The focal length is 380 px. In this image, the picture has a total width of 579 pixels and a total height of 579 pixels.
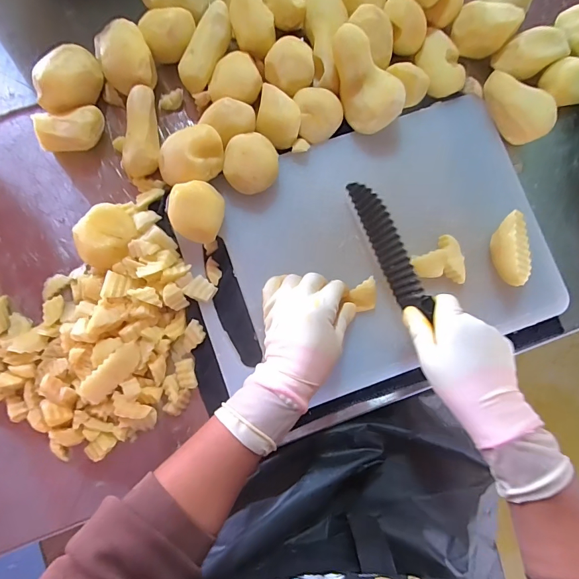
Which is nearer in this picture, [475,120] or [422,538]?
[422,538]

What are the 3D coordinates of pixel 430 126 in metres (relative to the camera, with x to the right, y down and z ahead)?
(0.160, -0.185, 0.434)

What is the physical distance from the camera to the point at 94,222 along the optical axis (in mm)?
392

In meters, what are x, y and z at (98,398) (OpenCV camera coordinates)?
(-0.196, 0.112, 0.394)

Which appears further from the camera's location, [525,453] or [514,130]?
[514,130]

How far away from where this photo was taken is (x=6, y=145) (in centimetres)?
44.1

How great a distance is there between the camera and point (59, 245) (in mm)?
434

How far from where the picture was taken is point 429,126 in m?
0.43

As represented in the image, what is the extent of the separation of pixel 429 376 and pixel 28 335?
40.3 cm

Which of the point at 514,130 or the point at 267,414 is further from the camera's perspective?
the point at 514,130

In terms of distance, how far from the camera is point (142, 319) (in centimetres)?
40.0

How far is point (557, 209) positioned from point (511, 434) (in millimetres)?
294

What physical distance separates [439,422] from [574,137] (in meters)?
0.37

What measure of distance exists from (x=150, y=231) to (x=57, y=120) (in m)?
0.16

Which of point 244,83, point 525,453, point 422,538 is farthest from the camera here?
point 244,83

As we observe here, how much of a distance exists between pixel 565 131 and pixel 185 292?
0.48 metres

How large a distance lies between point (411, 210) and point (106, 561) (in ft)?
1.36

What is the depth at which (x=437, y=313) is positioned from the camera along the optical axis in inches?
13.72

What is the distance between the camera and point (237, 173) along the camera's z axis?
1.312ft

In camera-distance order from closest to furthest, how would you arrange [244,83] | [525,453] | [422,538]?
[525,453] → [422,538] → [244,83]

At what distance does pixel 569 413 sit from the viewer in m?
0.79

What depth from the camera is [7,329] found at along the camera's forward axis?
0.41 meters

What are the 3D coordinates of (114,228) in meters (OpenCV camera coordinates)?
(-0.181, -0.063, 0.398)
